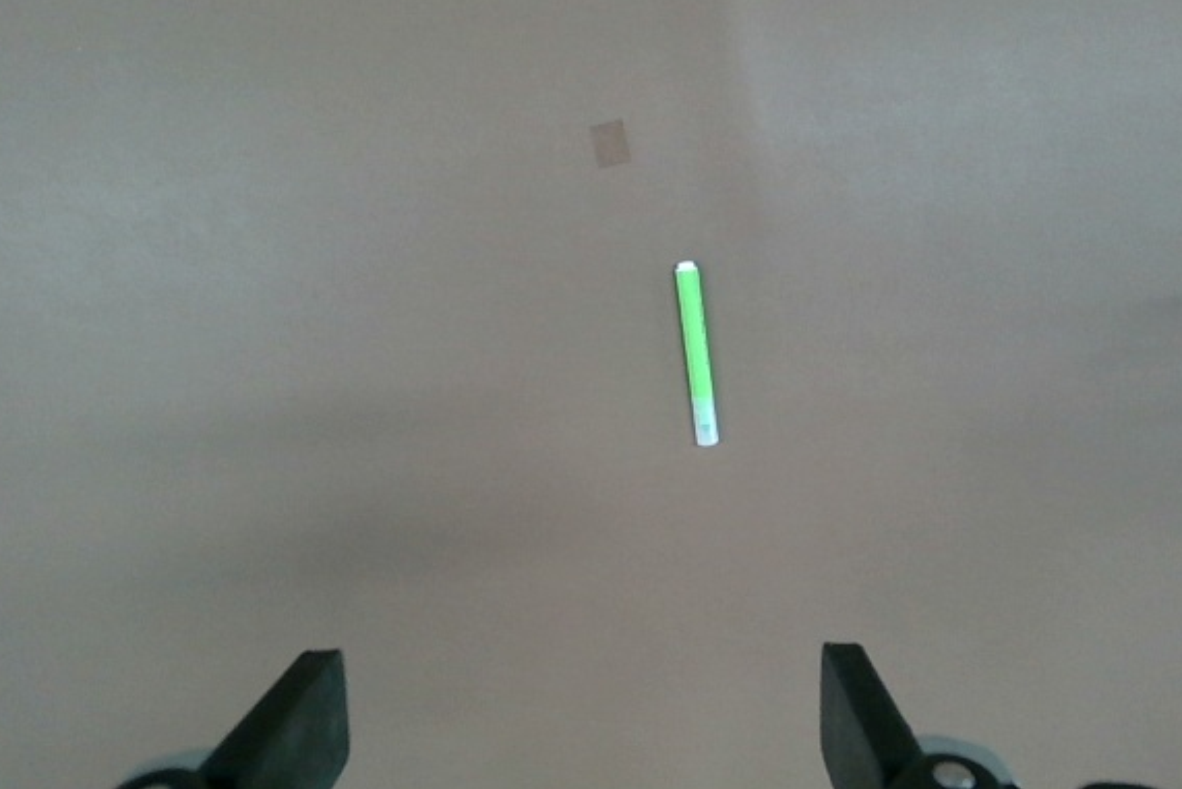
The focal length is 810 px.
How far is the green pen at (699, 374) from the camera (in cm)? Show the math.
Physical span ≈ 13.5 cm
Edges: (686, 261), (708, 446)
Span in pixels = √((708 - 686)² + (446 - 261)²) = 186 px
Depth = focal length × physical span / span in pixels = 810 × 13.5 / 186 = 58.8 cm
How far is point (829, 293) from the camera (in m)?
0.58
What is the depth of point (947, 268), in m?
0.57
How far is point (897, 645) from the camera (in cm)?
61.3
